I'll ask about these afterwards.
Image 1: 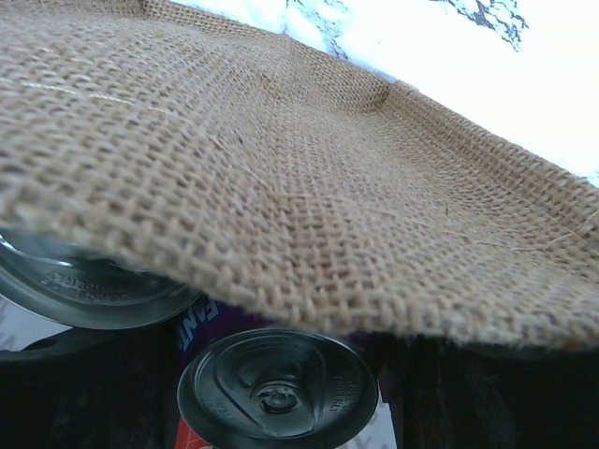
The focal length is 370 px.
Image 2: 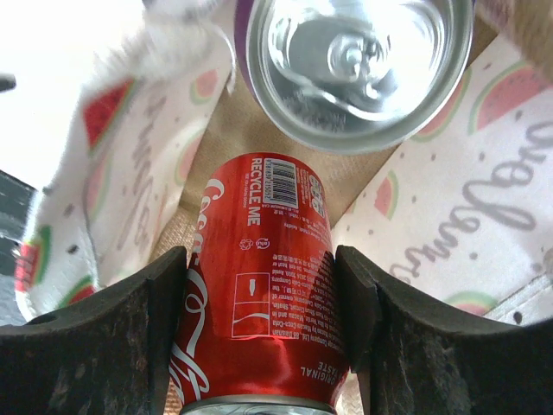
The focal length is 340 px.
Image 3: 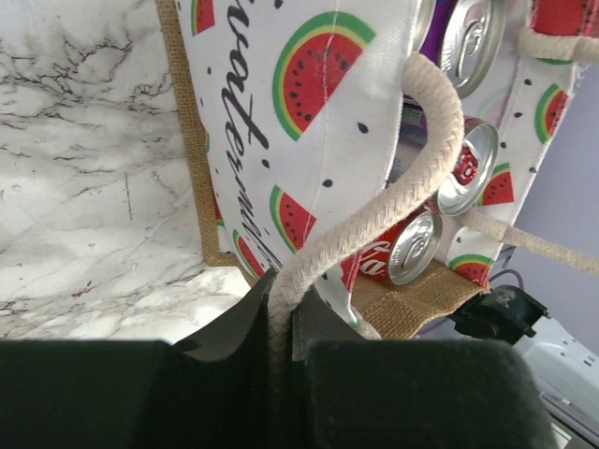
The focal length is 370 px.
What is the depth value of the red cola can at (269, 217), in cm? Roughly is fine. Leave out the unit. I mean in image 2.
13
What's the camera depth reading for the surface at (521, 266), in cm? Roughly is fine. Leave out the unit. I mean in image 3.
76
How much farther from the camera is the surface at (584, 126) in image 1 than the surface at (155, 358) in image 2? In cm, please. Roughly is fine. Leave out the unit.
9
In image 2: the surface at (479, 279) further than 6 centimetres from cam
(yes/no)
Yes
